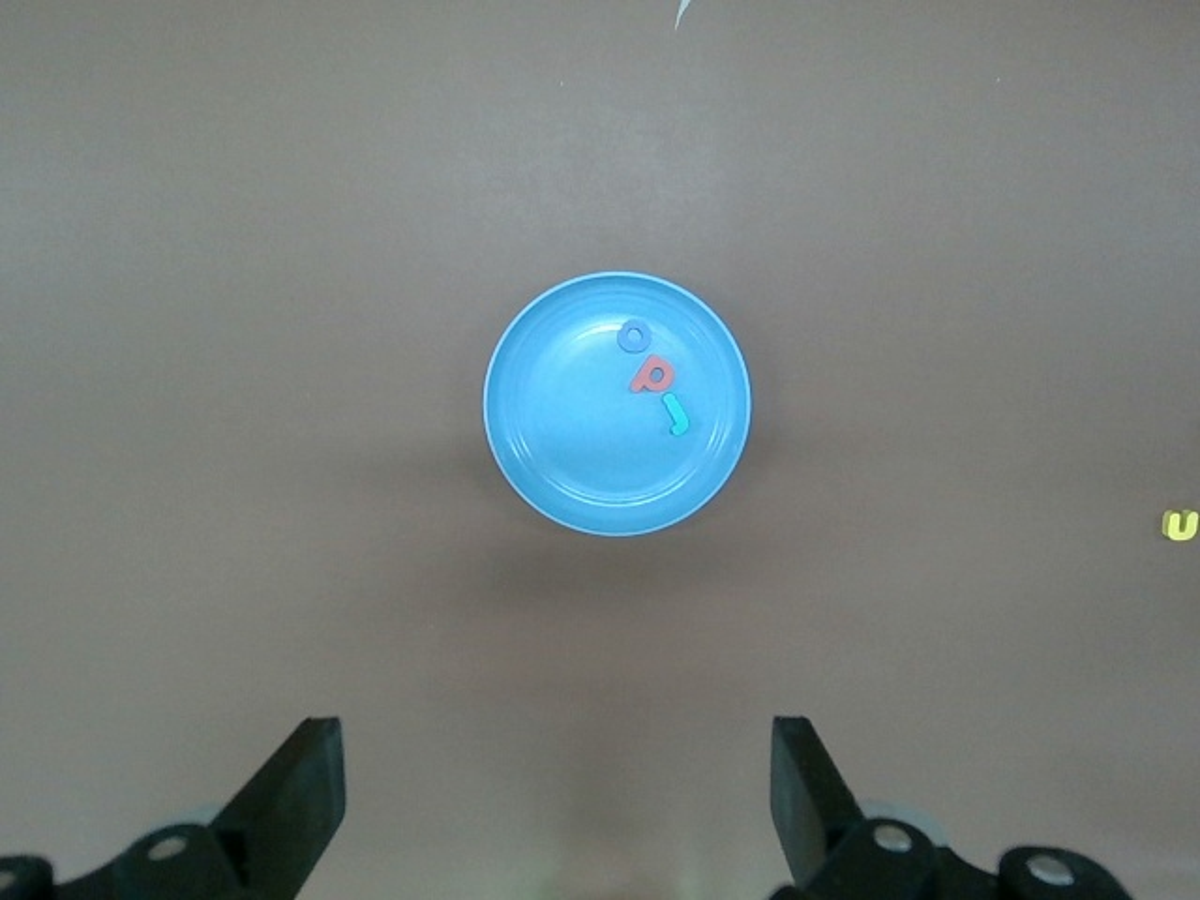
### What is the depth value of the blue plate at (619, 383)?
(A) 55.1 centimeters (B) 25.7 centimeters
A

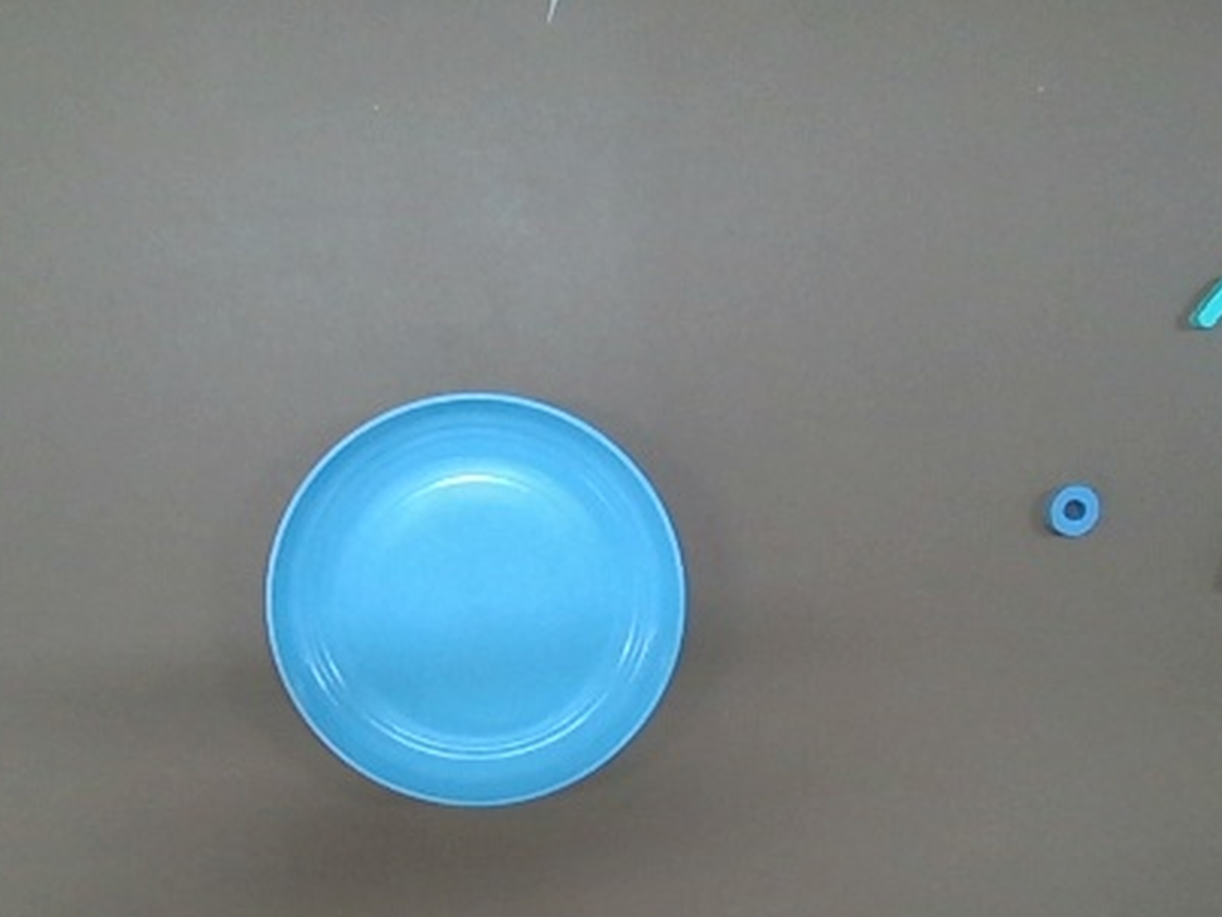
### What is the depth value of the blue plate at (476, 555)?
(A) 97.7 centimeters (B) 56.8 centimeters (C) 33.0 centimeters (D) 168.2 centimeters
B

